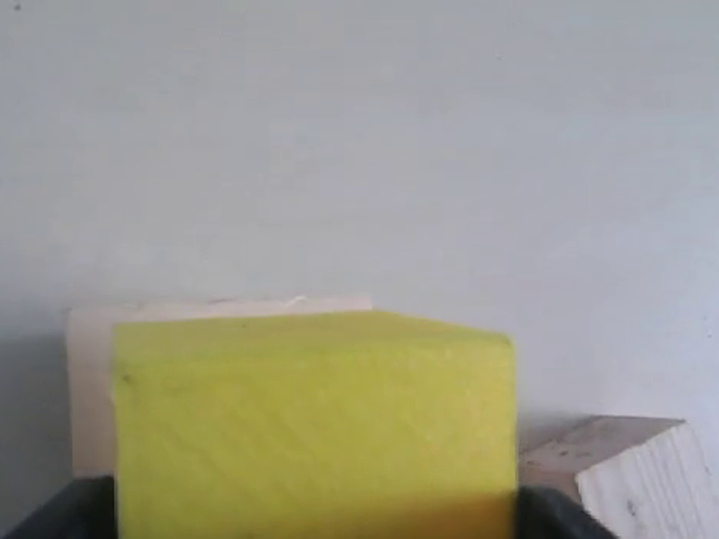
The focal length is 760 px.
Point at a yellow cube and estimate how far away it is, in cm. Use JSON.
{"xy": [317, 464], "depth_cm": 10.9}
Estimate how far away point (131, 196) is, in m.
0.27
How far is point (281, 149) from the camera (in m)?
0.28
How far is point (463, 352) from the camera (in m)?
0.12
